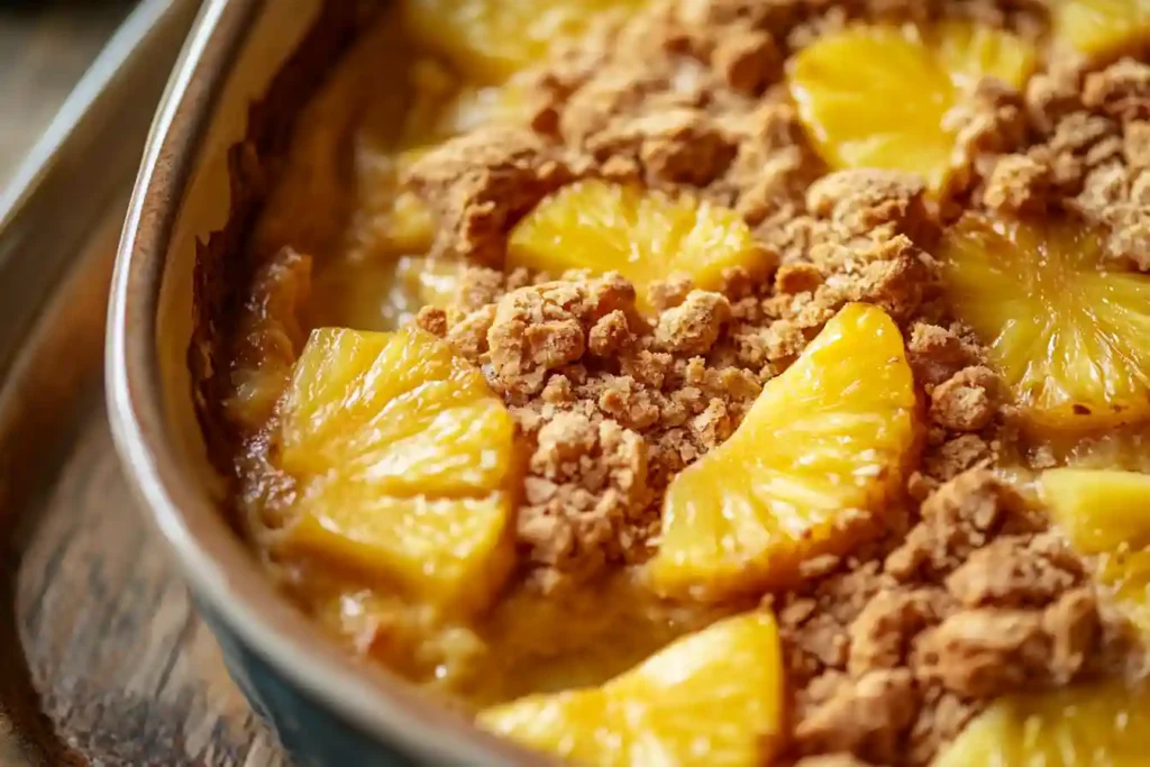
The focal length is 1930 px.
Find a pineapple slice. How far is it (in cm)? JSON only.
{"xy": [795, 465], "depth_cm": 33.3}
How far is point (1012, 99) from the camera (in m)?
0.396
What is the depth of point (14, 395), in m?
0.410
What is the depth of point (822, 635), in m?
0.321
